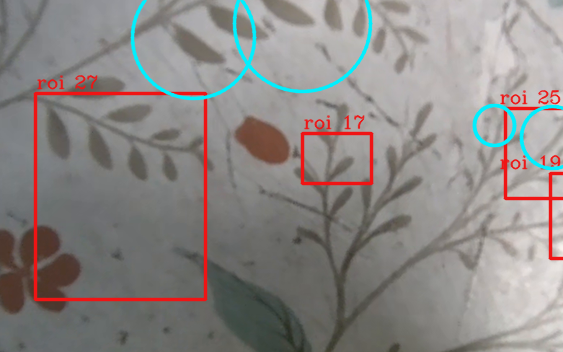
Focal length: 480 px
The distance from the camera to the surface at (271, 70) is 8.3 cm.
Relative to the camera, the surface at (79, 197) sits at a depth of 9.1 cm.
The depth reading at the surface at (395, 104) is 8.2 cm.
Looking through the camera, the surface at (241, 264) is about 9.1 cm away.
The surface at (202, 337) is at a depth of 9.4 cm.
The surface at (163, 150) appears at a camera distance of 8.8 cm.
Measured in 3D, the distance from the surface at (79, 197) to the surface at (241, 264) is 3.0 cm.
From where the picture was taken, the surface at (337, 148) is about 8.4 cm away.
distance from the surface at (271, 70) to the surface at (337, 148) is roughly 1.6 cm
